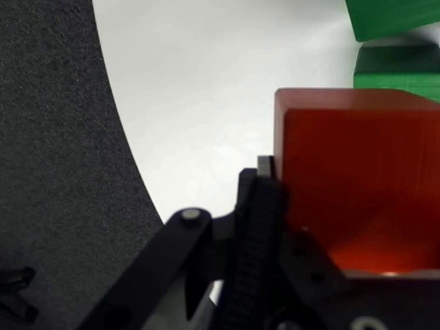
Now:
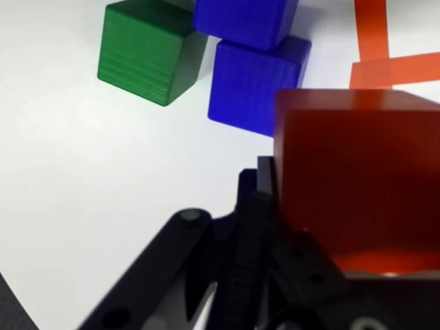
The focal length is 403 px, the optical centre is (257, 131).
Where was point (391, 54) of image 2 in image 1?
out of view
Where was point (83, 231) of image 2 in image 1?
hidden
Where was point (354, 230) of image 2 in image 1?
moved
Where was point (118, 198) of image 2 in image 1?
hidden
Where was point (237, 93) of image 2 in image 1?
out of view
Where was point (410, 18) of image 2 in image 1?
out of view
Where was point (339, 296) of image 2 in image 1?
on the gripper
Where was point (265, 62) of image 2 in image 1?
out of view
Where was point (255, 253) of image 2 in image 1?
on the gripper
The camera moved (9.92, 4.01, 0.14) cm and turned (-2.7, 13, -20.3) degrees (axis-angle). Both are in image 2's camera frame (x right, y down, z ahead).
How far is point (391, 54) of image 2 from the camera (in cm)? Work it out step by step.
In image 1: out of view, so can't triangulate
Depth by eye: about 25.2 cm
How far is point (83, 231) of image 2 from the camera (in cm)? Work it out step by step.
In image 1: hidden, so can't triangulate
Depth by eye: about 39.9 cm
